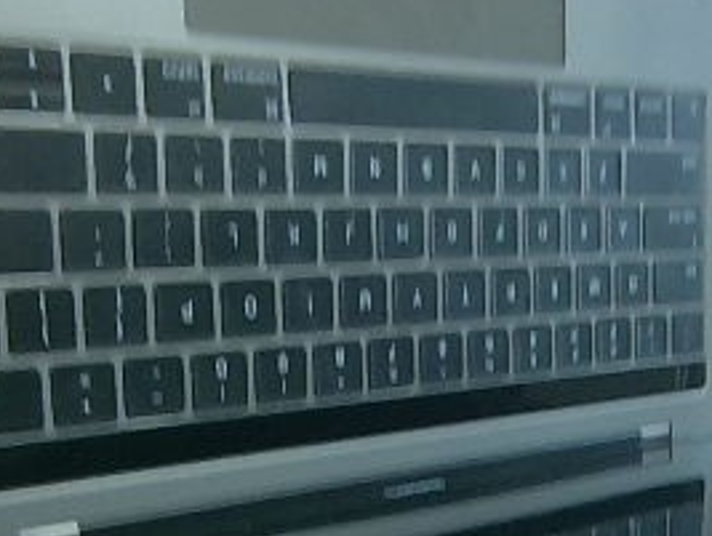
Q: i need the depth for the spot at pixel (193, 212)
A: 0.325 metres
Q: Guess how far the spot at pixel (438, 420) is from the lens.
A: 0.372 metres
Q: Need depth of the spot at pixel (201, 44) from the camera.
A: 0.327 metres
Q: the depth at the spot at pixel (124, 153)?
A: 0.314 metres
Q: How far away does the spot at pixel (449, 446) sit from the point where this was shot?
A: 0.375 metres
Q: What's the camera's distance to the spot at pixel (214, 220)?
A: 0.328 metres
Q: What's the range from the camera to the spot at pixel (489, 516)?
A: 0.347 metres
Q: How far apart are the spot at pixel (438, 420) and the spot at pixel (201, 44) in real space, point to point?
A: 0.129 metres
